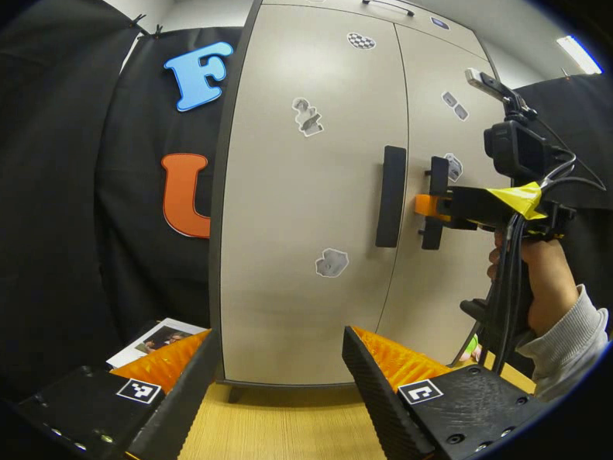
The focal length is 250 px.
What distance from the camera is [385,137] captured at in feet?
0.942

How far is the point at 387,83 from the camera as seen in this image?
0.896 feet

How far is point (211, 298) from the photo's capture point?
303 millimetres

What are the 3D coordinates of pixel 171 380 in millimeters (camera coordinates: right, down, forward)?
(-57, 75, 77)

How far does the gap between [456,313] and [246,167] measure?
1.431 ft

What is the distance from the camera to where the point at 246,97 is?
0.257m

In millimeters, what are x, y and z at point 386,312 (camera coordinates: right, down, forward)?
(121, 139, 339)

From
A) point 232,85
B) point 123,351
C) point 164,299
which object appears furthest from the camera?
point 164,299

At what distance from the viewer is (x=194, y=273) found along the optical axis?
648 mm

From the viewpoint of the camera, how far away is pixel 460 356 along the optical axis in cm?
40.2

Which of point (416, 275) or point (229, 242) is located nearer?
point (229, 242)

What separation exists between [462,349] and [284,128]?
57.6 cm

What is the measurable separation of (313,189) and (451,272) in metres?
0.264

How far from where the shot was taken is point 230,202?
280mm

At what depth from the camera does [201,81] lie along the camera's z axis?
1.945 ft

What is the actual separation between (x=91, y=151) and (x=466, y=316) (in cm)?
98.2

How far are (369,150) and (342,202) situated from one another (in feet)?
0.272

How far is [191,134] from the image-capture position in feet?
1.984

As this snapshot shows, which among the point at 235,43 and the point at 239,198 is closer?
the point at 239,198

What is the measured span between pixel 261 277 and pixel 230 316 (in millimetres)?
84

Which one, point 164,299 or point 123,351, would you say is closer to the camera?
point 123,351

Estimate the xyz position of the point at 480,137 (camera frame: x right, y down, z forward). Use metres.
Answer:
(0.290, -0.169, 0.307)

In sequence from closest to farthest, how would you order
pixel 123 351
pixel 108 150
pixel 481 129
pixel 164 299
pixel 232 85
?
1. pixel 232 85
2. pixel 481 129
3. pixel 123 351
4. pixel 108 150
5. pixel 164 299
